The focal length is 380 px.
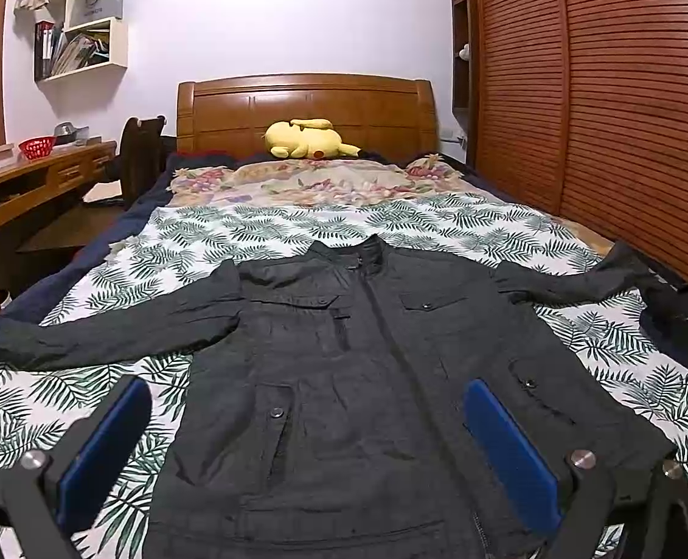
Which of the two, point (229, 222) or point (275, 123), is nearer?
point (229, 222)

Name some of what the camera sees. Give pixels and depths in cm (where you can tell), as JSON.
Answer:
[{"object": "leaf-print cover", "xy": [435, 225], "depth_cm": 100.9}, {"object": "dark grey zip jacket", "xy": [344, 402], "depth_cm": 39.3}, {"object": "louvred wardrobe", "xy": [618, 79]}, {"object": "wooden headboard", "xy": [308, 110], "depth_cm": 189.2}]

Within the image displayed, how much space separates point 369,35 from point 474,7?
0.66m

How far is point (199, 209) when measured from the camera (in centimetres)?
117.1

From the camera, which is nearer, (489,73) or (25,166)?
(25,166)

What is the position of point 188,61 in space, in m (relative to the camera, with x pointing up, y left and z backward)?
(1.253, 0.863, -1.744)

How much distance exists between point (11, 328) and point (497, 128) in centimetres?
188.8

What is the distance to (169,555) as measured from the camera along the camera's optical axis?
200mm

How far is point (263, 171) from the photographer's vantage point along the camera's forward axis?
1.65 metres

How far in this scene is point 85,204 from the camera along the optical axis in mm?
1468

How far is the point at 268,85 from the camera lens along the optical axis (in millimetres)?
1847

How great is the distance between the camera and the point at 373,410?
1.251ft

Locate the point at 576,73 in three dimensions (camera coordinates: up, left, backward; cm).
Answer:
(68.9, -81.8, -95.4)

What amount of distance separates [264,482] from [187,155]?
1794 mm

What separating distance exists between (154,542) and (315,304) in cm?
44.3

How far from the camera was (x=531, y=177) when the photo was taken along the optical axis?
135.7cm

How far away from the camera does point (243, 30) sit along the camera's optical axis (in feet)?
5.67
